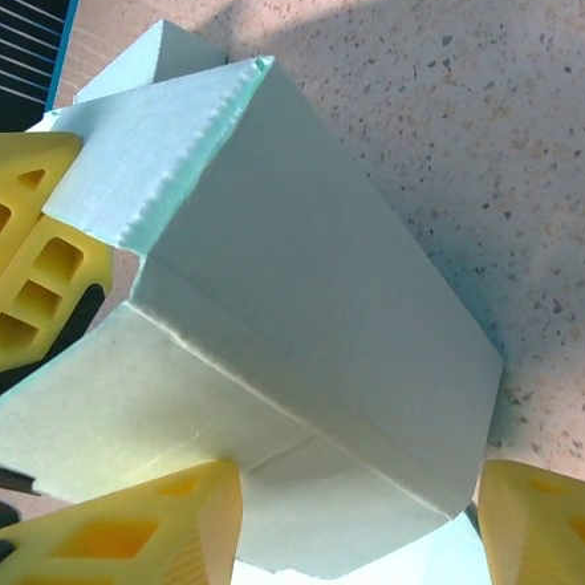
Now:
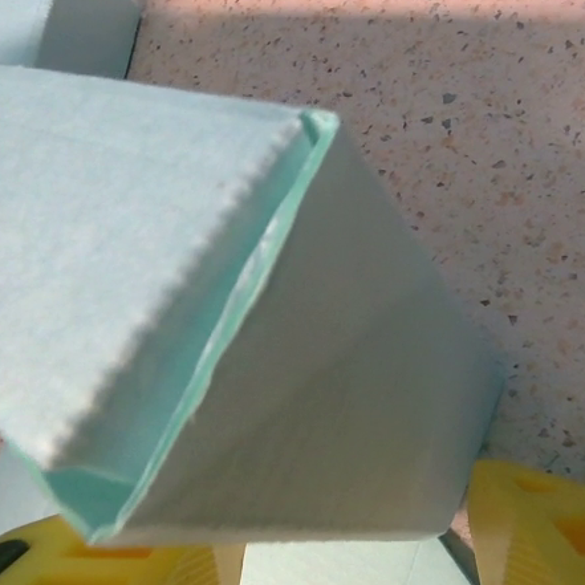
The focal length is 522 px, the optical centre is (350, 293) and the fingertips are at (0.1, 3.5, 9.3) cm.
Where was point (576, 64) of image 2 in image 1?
out of view
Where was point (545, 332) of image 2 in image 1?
[534, 219]
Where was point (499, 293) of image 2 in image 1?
[495, 196]
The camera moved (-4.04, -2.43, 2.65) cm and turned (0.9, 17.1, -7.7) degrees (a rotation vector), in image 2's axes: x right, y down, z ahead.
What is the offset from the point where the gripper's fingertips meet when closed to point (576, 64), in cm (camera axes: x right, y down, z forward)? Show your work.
In image 1: out of view, so can't triangulate
Depth ≈ 14.5 cm
Right of the camera = (x − centre x) × depth ÷ focal length = (576 − 350) × 14.5 ÷ 522 = 6.3 cm
Down from the camera = (y − centre y) × depth ÷ focal length = (64 − 293) × 14.5 ÷ 522 = -6.4 cm
Offset = (right, down, depth) − fingertips = (6.3, -6.4, 14.5) − (0.1, 3.5, 9.3) = (6.2, -9.9, 5.2) cm
Would closing now pinch that exact spot? no
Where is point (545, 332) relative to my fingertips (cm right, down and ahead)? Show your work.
In image 1: (534, 219)
Lens distortion: small
With the camera's turn undone = (534, 219) rotated by (-0.9, -17.1, 7.7) degrees = (378, 245)
Disparity in x = 378 − 545 = -167 px
Pixels from centre = 378 − 350 = 28 px
Depth = (focal length × move right − pixels from centre × move ahead) ÷ disparity = (522 × (-4.04) − 28 × 2.65) ÷ (-167) = (-2108.88 − 74.2) ÷ (-167) = -2183.08 ÷ (-167) = 13.1 cm
Right of the camera = (x − centre x) × depth ÷ focal length = (545 − 350) × 13.1 ÷ 522 = 4.9 cm
Down from the camera = (y − centre y) × depth ÷ focal length = (332 − 293) × 13.1 ÷ 522 = 1.0 cm
Offset = (right, down, depth) − fingertips = (4.9, 1.0, 13.1) − (0.1, 3.5, 9.3) = (4.8, -2.5, 3.8) cm
Would closing now pinch that exact spot? no
